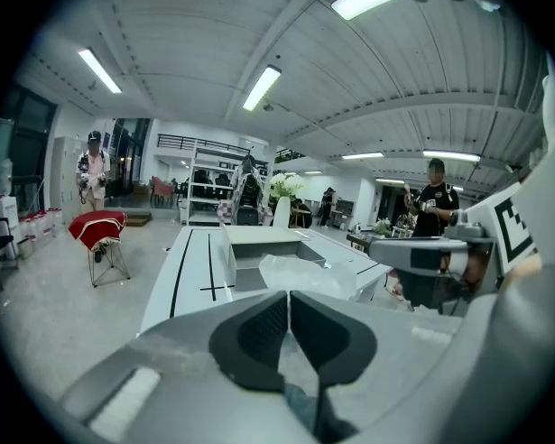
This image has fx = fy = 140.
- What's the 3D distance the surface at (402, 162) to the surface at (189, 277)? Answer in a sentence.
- The estimated distance from the surface at (189, 277) to the surface at (402, 162) is 4.85 metres.
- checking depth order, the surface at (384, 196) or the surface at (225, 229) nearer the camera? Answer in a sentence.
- Of the two, the surface at (384, 196) and the surface at (225, 229), the one nearest the camera is the surface at (225, 229).
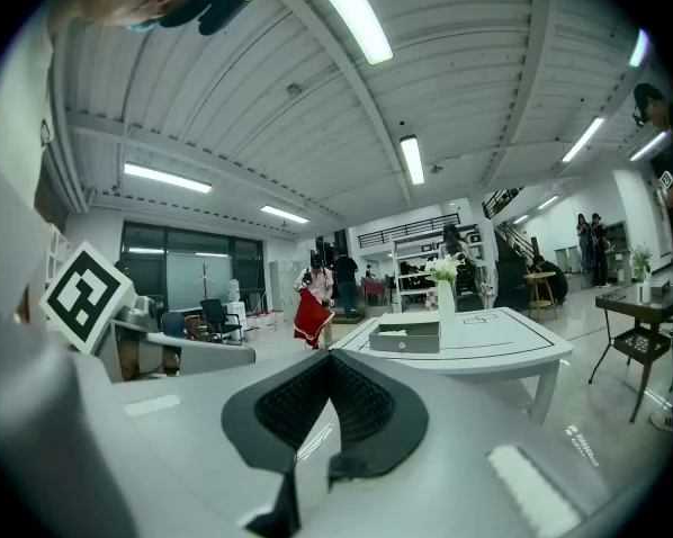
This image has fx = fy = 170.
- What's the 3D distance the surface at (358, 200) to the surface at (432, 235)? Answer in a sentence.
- The estimated distance from the surface at (432, 235) to the surface at (358, 200) is 1.75 metres.
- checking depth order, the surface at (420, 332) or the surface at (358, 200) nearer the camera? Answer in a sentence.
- Of the two, the surface at (420, 332) and the surface at (358, 200), the one nearest the camera is the surface at (420, 332).
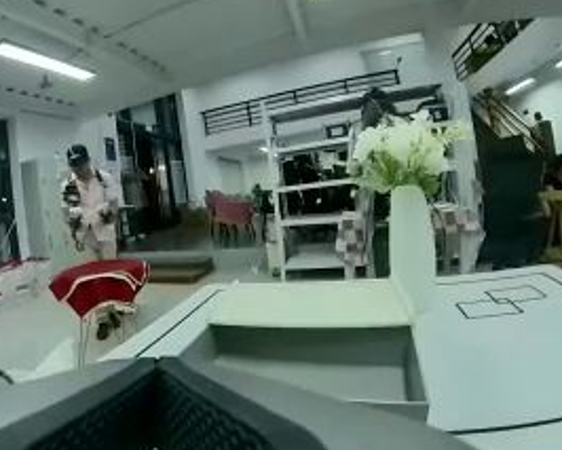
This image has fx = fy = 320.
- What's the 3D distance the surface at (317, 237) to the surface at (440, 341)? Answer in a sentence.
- The estimated distance from the surface at (440, 341) to the surface at (317, 237) is 3.46 metres.
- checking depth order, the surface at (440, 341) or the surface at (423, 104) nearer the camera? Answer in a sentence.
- Of the two, the surface at (440, 341) and the surface at (423, 104), the one nearest the camera is the surface at (440, 341).
